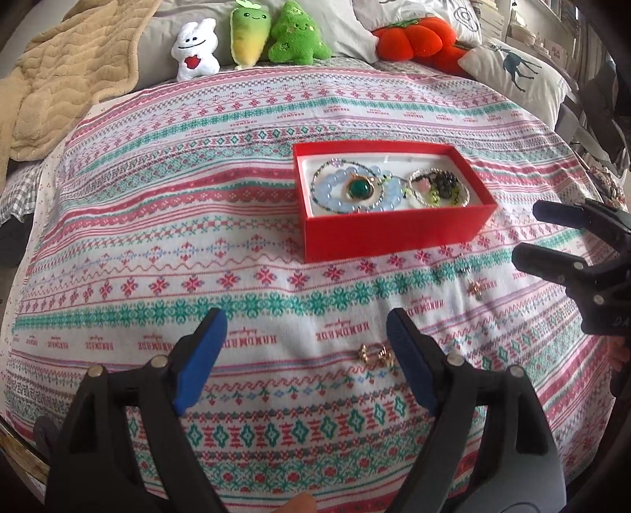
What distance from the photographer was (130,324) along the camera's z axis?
144mm

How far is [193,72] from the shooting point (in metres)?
0.421

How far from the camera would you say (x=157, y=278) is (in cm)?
16.6

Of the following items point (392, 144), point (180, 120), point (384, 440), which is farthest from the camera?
point (180, 120)

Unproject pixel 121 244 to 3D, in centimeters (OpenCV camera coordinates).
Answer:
(-17.3, -0.4, 18.1)

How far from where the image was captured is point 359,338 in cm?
16.5

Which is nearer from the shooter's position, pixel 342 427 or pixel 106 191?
pixel 342 427

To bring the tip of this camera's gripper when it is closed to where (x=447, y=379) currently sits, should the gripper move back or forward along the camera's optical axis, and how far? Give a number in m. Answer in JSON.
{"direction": "back", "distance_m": 0.068}

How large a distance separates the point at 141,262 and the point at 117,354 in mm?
81

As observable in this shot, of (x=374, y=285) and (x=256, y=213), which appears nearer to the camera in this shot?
(x=374, y=285)

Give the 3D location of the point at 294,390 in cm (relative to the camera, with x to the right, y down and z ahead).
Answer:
(-0.7, 9.1, 13.8)

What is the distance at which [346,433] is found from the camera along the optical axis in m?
0.118

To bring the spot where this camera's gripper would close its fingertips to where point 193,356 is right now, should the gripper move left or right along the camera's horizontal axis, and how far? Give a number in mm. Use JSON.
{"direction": "left", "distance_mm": 40}

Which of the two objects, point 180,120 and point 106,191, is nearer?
point 106,191

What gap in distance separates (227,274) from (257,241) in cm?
3.7

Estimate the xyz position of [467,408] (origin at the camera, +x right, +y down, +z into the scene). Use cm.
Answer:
(4.6, 4.6, 4.6)

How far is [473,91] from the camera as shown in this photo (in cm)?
34.2

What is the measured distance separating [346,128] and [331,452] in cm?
34.4

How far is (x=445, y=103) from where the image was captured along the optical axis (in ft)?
1.172

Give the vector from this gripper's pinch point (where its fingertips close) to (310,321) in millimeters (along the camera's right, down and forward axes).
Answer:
(4, 18, 39)

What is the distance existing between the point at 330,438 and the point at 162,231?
21.5cm

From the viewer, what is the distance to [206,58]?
41.3 cm

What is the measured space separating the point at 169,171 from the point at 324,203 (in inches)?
7.69

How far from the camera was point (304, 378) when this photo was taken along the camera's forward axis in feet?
0.471

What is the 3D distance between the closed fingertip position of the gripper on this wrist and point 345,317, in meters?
0.054

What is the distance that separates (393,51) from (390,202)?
0.742 m

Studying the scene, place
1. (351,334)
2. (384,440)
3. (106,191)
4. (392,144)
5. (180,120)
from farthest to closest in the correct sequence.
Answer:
1. (180,120)
2. (106,191)
3. (392,144)
4. (351,334)
5. (384,440)
